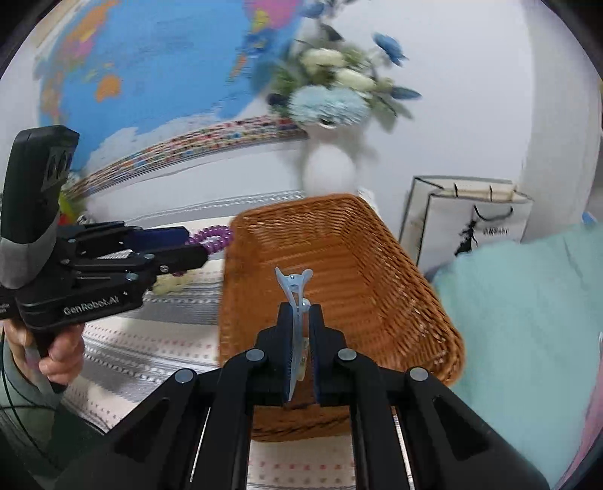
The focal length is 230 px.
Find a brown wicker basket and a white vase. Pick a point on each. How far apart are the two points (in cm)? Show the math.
Brown wicker basket: at (369, 290), depth ≈ 26.3 cm
White vase: at (329, 170), depth ≈ 34.3 cm
Offset across the image ≈ 17.4 cm
Depth offset = 34.3 - 26.3 = 8.0 cm
Total distance = sqrt(offset across the image^2 + depth offset^2) = sqrt(17.4^2 + 8.0^2) = 19.2 cm
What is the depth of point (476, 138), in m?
0.370
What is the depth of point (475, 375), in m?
0.159
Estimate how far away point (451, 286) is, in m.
0.230
